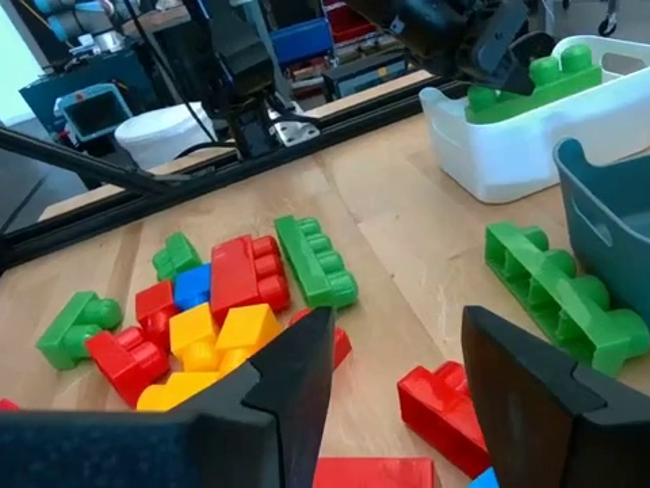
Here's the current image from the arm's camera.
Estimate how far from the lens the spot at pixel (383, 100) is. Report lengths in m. 0.644 metres
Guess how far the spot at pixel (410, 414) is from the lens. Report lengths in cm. 23.2 centimetres
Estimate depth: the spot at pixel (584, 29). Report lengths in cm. 298.2 centimetres
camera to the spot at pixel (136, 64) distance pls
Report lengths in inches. 88.2 inches
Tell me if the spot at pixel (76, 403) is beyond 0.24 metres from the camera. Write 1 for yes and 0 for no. 1
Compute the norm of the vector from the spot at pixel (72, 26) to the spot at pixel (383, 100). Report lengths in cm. 215.7 centimetres
